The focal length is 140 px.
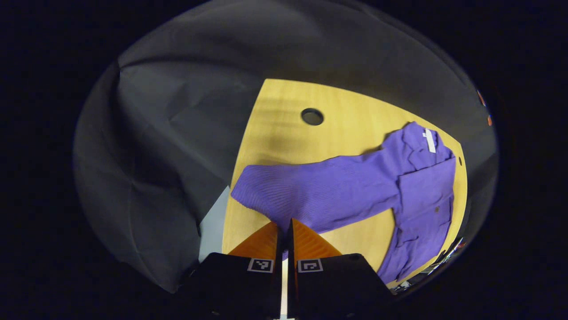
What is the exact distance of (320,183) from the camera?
269 millimetres

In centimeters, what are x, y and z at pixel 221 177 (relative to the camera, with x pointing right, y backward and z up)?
(-40.4, -85.8, -10.0)

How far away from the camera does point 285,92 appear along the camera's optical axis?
36.2cm

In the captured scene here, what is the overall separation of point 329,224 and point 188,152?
26.05 inches

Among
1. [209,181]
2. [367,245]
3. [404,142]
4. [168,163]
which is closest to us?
[367,245]

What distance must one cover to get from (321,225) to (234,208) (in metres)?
0.17

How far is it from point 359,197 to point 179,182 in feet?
2.45

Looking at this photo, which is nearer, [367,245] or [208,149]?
[367,245]

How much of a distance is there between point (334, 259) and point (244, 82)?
45.9cm

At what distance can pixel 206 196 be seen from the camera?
0.79 meters

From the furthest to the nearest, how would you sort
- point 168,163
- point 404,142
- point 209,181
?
point 209,181, point 168,163, point 404,142

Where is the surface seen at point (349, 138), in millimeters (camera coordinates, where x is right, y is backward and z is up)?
(165, -319, 73)

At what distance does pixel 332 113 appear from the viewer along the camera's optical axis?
0.34 m

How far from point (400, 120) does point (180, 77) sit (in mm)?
719

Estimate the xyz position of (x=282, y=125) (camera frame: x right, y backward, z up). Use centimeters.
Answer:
(-0.3, -32.3, 10.3)

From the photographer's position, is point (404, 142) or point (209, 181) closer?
point (404, 142)

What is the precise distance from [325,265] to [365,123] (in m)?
0.40

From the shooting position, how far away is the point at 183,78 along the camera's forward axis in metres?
0.26

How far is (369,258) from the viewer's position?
0.20m

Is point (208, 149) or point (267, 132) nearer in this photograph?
point (267, 132)

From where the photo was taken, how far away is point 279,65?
0.28 m

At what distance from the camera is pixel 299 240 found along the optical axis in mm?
99

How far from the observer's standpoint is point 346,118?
34.0cm
